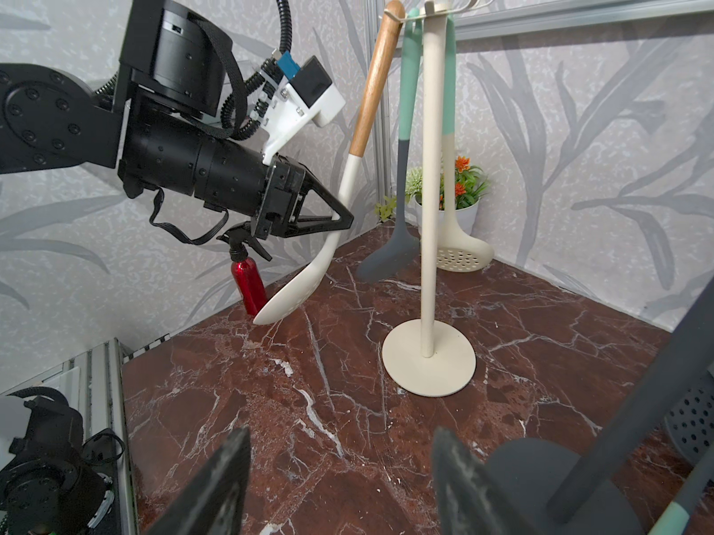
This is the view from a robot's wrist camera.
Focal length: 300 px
Query: Let me know the depth of pixel x=193, y=154. Use inches. Leave out the unit.
Result: 9.4
Query: Pixel x=577, y=508 and pixel x=319, y=515: distance? Use inches. Leave out the unit.
Result: 9.9
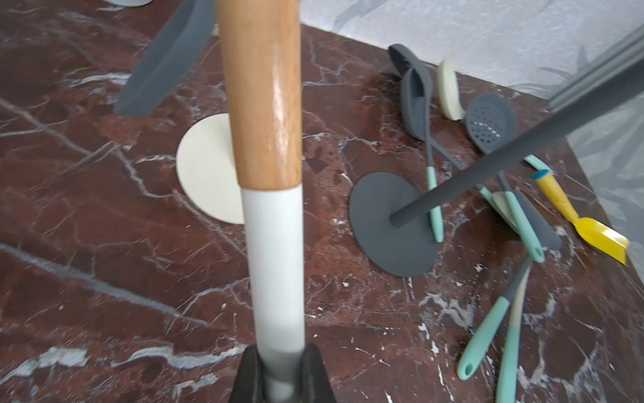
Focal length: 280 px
Query: Let me know the depth of pixel x=181, y=39. Use inches. Leave out the unit.
Result: 5.9
Query: Pixel x=501, y=240 and pixel x=483, y=99: distance? Use inches. Leave out the unit.
Result: 9.7
